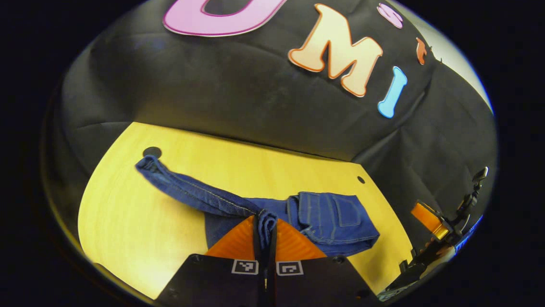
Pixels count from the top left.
* **distance camera to the jeans at <326, 217> (centimetres):** 34.2
* **d_depth(the spot at pixel <339, 97>, the spot at pixel <210, 94>) (centimetres):** 9.6
* **the spot at pixel <286, 245> range from camera (centimetres):** 9.0
